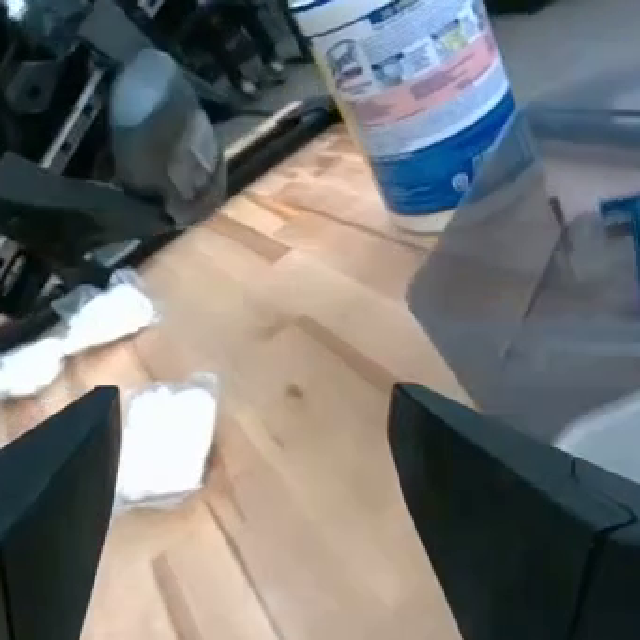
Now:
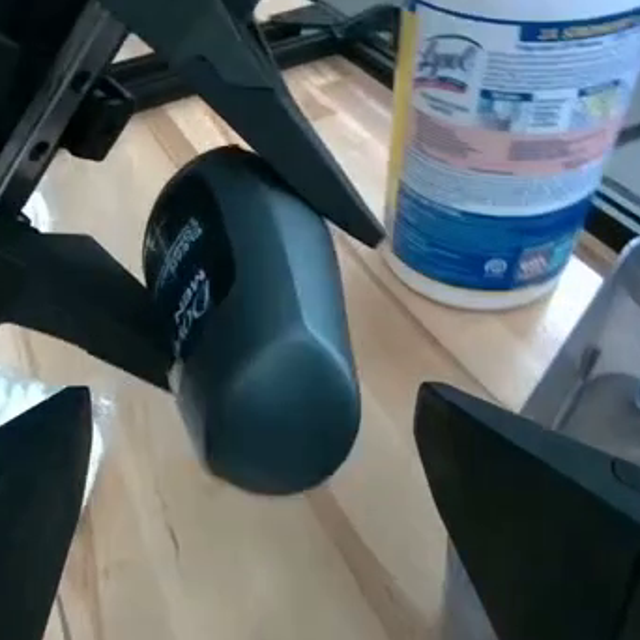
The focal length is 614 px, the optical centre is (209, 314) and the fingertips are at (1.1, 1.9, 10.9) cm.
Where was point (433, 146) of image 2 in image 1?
[367, 118]
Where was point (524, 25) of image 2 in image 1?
[369, 15]
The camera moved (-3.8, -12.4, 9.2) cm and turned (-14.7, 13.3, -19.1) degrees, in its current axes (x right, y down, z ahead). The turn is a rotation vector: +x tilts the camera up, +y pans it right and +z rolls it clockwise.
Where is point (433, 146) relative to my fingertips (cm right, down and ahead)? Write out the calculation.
Same point in image 1: (367, 118)
Lens distortion: small
With the camera's turn undone = (367, 118) rotated by (14.7, -13.3, 19.1) degrees = (318, -12)
Disparity in y = -12 − 146 = -158 px
Pixels from centre = -12 − 314 = -326 px
Depth = (focal length × move down − pixels from centre × move ahead) / disparity = (614 × (-12.4) − (-326) × 9.2) / (-158) = (-7613.6 − (-2999.2)) / (-158) = -4614.4 / (-158) = 29.2 cm
Right of the camera = (x − centre x) × depth / focal length = (433 − 209) × 29.2 / 614 = 10.7 cm
Down from the camera = (y − centre y) × depth / focal length = (146 − 314) × 29.2 / 614 = -8.0 cm
Offset = (right, down, depth) − fingertips = (10.7, -8.0, 29.2) − (1.1, 1.9, 10.9) = (9.6, -9.9, 18.3) cm
Between the fingers? no
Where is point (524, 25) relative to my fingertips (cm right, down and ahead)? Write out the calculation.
Same point in image 1: (369, 15)
Lens distortion: small
With the camera's turn undone = (369, 15) rotated by (14.7, -13.3, 19.1) degrees = (363, -128)
Disparity in x = 363 − 524 = -161 px
Pixels from centre = 363 − 209 = 154 px
Depth = (focal length × move right − pixels from centre × move ahead) / disparity = (614 × (-3.8) − 154 × 9.2) / (-161) = (-2333.2 − 1416.8) / (-161) = -3750 / (-161) = 23.3 cm
Right of the camera ≈ 12.1 cm
Down from the camera ≈ -11.1 cm
Offset = (right, down, depth) − fingertips = (12.1, -11.1, 23.3) − (1.1, 1.9, 10.9) = (11.0, -13.0, 12.4) cm
Between the fingers? no
